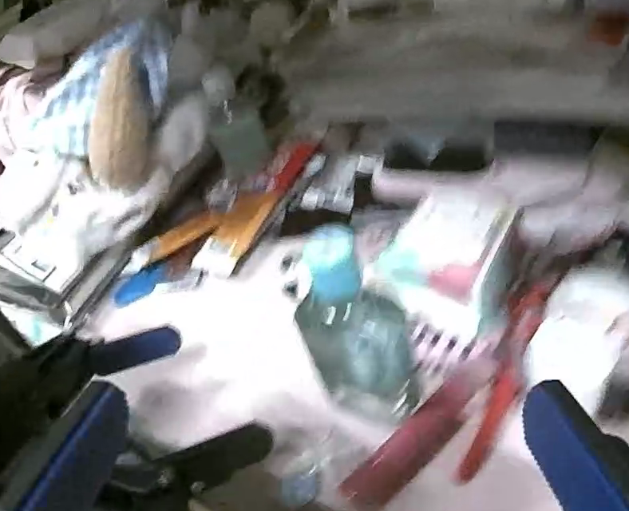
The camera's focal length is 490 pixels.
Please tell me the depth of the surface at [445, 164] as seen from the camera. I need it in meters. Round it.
0.35 meters.
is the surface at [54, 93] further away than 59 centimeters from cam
No.
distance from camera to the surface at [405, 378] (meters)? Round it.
0.22 meters.
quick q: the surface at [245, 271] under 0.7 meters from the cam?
Yes.
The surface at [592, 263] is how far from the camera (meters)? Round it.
0.26 meters.
